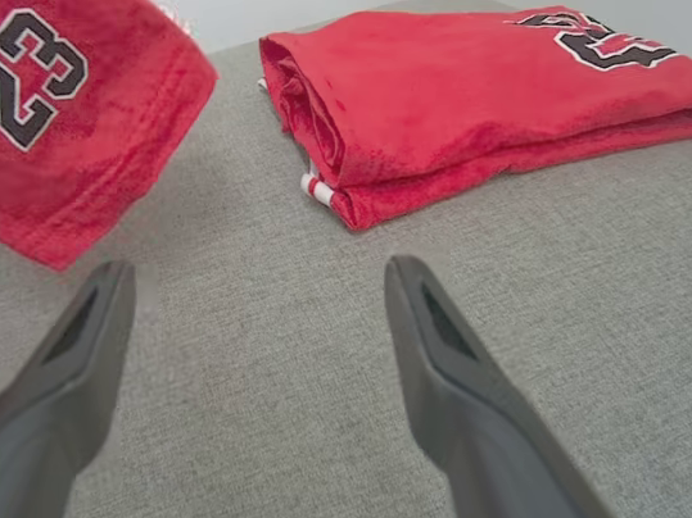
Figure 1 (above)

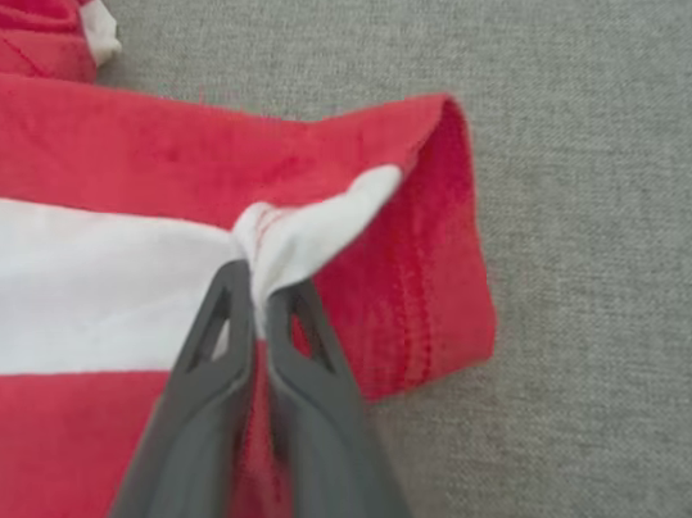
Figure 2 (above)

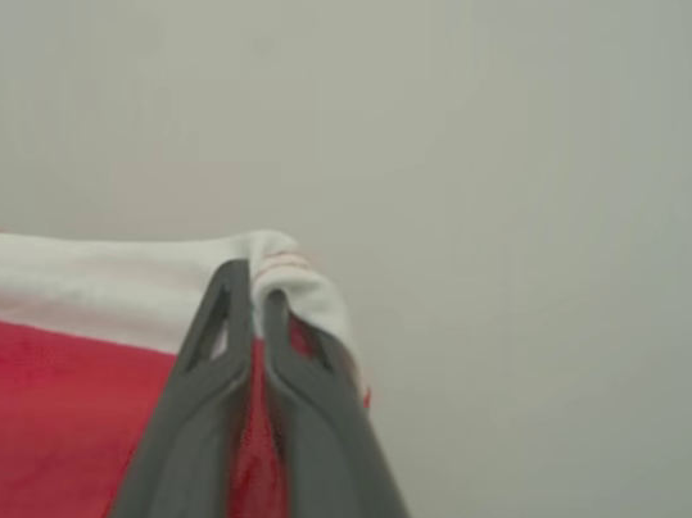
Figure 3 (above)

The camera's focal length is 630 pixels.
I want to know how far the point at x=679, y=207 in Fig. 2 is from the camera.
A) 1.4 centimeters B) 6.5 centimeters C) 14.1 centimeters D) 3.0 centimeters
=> C
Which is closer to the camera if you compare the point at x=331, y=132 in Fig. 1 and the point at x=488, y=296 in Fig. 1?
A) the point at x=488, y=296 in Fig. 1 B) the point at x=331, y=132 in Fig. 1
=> A
